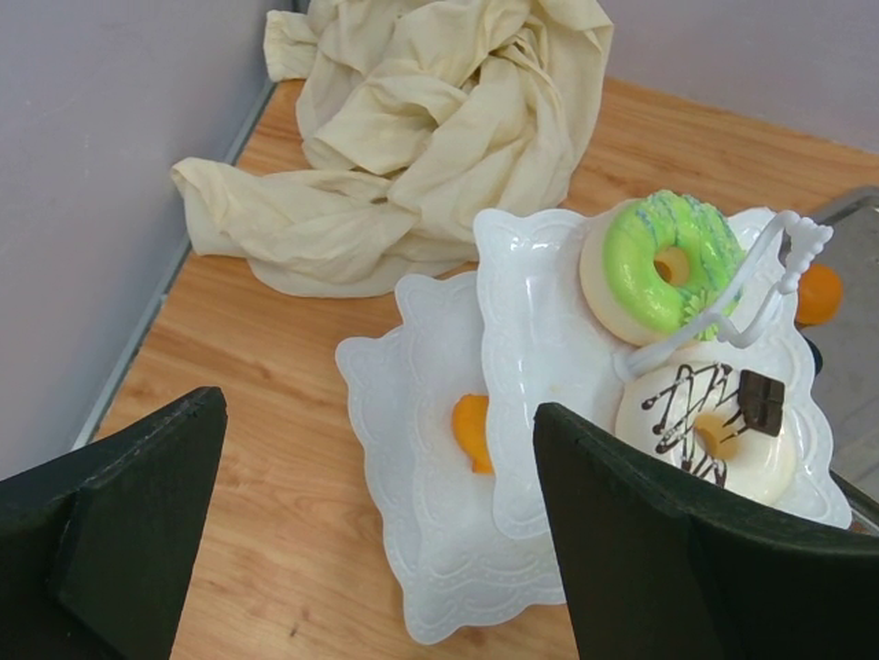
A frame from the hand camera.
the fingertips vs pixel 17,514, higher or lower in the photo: higher
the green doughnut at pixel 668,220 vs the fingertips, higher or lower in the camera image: higher
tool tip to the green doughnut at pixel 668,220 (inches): 6.6
